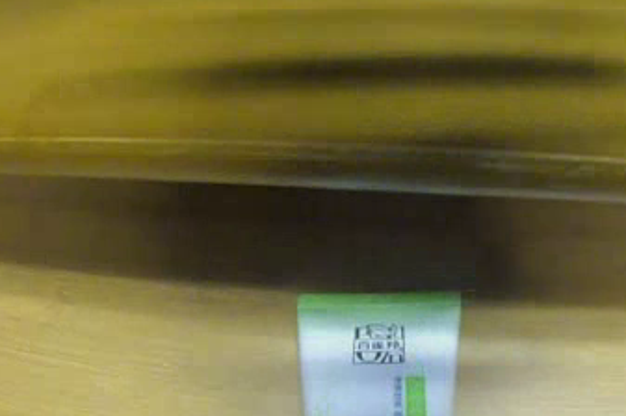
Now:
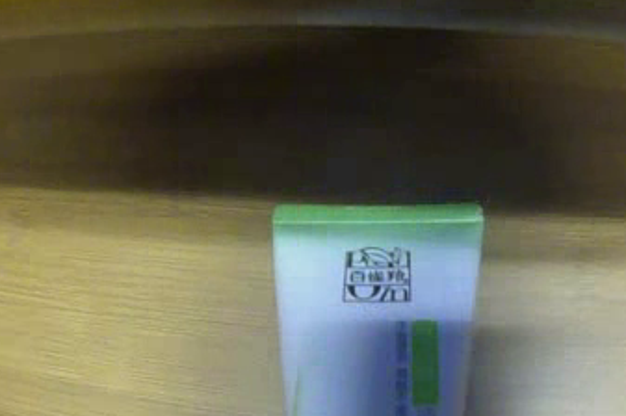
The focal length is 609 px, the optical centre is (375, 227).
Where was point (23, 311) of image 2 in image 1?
[66, 372]
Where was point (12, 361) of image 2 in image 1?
[54, 413]
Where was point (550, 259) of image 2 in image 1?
[508, 337]
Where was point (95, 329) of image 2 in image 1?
[130, 389]
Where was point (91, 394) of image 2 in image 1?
out of view
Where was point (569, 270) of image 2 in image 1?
[519, 346]
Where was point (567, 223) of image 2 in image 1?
[518, 309]
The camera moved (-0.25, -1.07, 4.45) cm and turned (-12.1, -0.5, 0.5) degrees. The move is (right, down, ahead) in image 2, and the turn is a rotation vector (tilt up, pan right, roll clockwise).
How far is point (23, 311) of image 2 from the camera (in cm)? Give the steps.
Same point in image 1: (66, 372)
Lens distortion: too large to triangulate
Depth by eye ~ 17.3 cm
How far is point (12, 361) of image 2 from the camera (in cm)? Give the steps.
Same point in image 1: (54, 413)
Lens distortion: too large to triangulate
Depth by eye ~ 16.7 cm
